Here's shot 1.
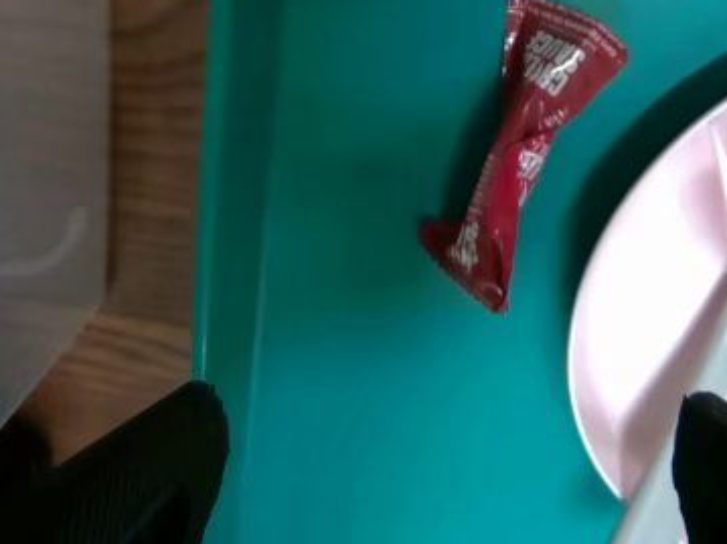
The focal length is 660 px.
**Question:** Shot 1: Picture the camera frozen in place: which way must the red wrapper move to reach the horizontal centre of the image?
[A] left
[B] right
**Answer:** [A]

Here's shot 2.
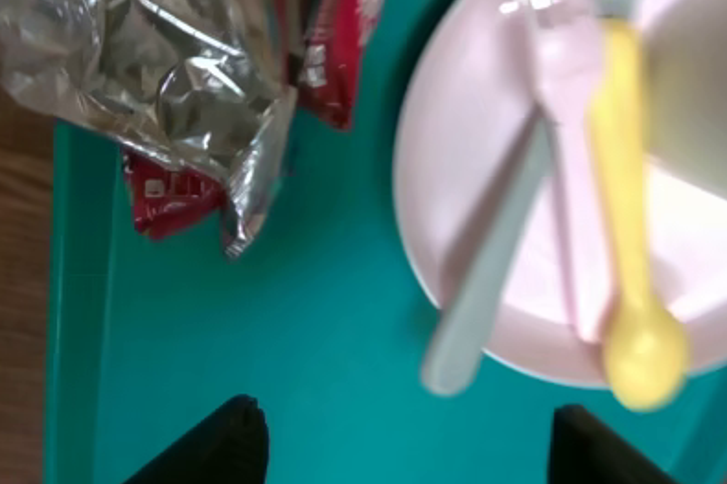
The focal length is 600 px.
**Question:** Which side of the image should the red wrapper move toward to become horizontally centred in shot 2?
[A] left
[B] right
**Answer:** [B]

